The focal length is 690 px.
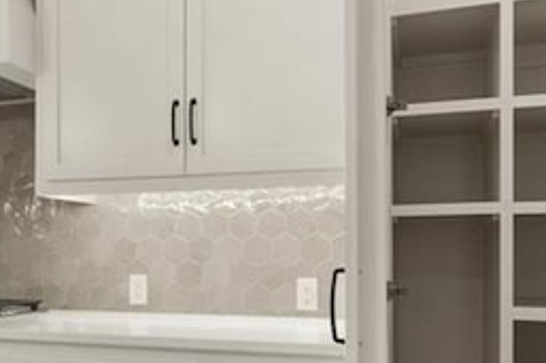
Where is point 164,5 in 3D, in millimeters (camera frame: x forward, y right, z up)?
(2195, -346, 545)

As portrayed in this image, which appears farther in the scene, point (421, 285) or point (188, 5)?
point (421, 285)

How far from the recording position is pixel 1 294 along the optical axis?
2670 millimetres

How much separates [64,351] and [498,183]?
1.45 metres

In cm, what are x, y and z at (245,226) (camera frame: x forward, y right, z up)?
(246, -10, -16)

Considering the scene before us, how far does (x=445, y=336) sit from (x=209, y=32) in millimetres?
1553

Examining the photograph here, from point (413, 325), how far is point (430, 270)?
236 mm

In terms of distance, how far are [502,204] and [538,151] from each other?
2.13 feet

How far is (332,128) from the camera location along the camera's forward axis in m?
2.02

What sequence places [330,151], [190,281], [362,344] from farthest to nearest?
[190,281]
[330,151]
[362,344]

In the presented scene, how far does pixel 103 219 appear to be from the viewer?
2600 millimetres

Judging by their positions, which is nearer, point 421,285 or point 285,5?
point 285,5

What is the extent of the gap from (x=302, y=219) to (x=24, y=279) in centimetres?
115

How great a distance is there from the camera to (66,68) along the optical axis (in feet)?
7.46

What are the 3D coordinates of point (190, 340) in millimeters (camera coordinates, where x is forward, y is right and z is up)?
(1824, -227, -435)

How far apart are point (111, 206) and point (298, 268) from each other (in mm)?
766

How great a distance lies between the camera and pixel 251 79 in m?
2.10

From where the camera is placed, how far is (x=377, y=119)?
4.47 ft

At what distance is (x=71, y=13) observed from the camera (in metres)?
2.28

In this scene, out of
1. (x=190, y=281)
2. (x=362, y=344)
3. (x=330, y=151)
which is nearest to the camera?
(x=362, y=344)

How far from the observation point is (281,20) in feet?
6.85

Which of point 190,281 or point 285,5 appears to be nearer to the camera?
point 285,5

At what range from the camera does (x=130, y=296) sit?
2542 millimetres
